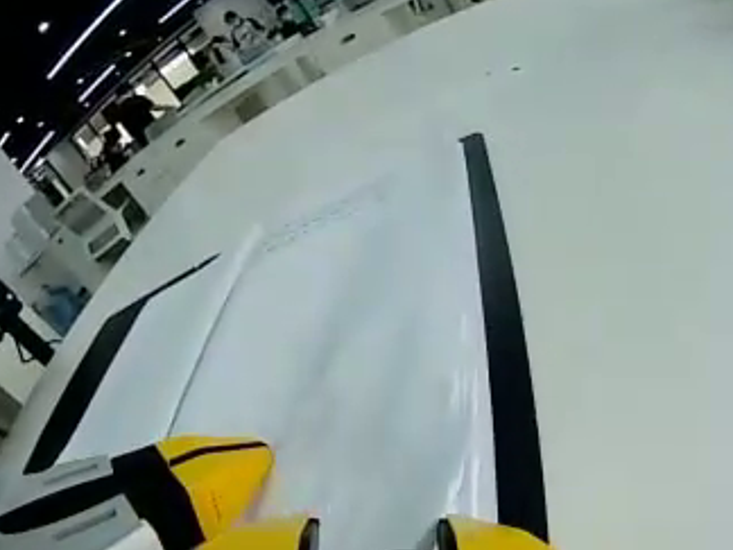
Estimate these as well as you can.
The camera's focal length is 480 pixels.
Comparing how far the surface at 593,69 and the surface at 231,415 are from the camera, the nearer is the surface at 231,415.
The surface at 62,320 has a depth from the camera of 325.2 cm.
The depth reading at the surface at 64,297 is 335.5 cm.
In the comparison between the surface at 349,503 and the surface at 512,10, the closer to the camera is the surface at 349,503.
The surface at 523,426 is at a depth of 15.5 cm.
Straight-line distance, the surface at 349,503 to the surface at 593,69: 38.7 cm.
